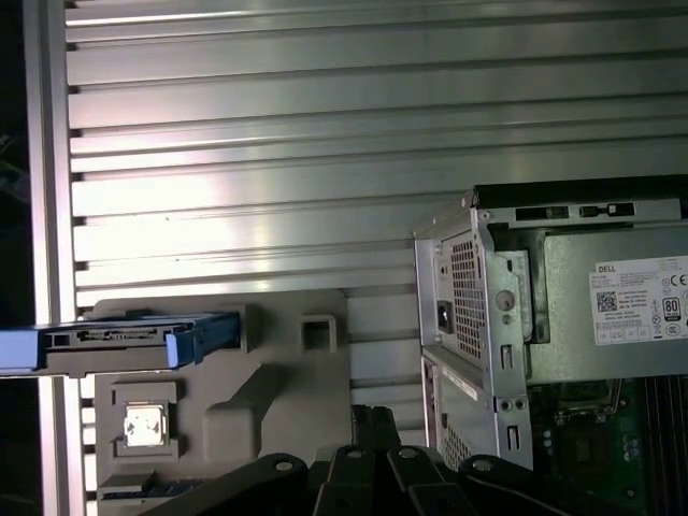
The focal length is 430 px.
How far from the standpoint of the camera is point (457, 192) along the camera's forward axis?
0.380 meters

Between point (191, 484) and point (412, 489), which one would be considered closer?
point (412, 489)

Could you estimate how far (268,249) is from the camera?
37.5 centimetres

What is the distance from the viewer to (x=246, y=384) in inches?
11.37

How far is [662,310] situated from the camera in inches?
8.59

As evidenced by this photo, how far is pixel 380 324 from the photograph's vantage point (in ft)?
1.224

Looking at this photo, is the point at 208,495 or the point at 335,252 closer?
the point at 208,495

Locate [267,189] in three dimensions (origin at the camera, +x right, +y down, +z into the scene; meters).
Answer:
(-0.068, -0.065, 0.377)

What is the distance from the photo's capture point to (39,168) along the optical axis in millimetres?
372

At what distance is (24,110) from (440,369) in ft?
1.494

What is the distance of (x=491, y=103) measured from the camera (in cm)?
38.4

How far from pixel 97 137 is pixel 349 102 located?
0.228m

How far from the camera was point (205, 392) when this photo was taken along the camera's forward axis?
0.360 meters

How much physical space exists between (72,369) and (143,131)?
0.788 ft

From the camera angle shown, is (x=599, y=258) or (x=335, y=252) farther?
(x=335, y=252)

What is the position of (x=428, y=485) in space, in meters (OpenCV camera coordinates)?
(0.019, 0.050, 0.095)

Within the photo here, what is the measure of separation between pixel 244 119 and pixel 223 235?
0.348ft
